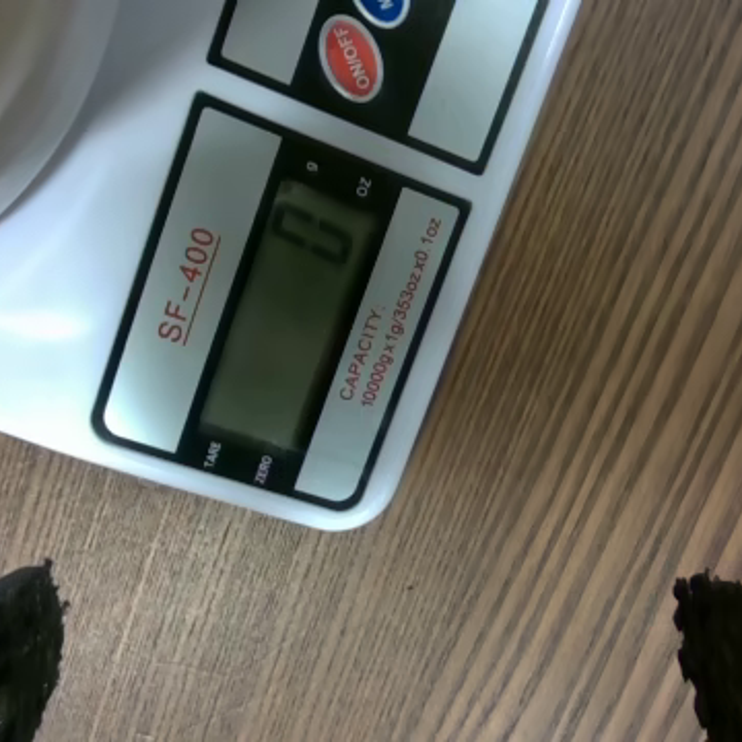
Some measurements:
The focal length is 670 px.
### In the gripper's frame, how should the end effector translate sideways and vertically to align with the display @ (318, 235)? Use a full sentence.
The in-plane displacement from the gripper axis to the display @ (318, 235) amounts to 13 mm left and 39 mm up.

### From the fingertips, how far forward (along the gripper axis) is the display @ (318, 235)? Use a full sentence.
Depth-wise, along the approach, the display @ (318, 235) lies in front of the fingers by 56 mm.

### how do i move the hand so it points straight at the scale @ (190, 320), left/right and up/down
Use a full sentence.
Depth aside, aligning with the scale @ (190, 320) needs a move of 37 mm left and 25 mm up.

